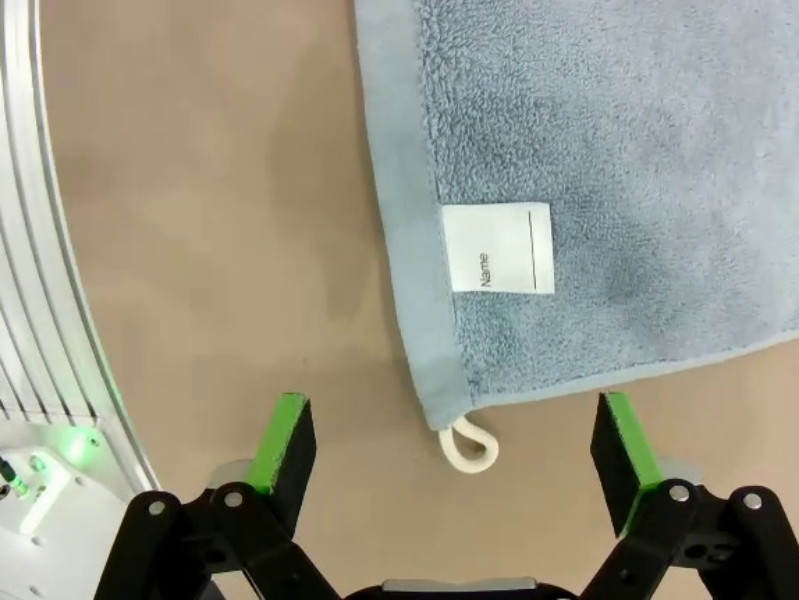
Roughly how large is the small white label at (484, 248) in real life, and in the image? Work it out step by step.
Physical span: about 3.5 cm
Opposite edges: (447, 248), (551, 248)
Span in the image = 551 - 447 = 104 px
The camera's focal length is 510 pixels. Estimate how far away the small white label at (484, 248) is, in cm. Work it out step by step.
Depth = focal length * physical span / span in the image = 510 * 3.5 / 104 = 17.2 cm
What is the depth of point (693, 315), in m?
0.19
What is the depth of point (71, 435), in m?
0.34
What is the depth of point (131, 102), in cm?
13.4
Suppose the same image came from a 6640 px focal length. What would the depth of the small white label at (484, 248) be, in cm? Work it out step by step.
Depth = focal length * physical span / span in the image = 6640 * 3.5 / 104 = 223.5 cm
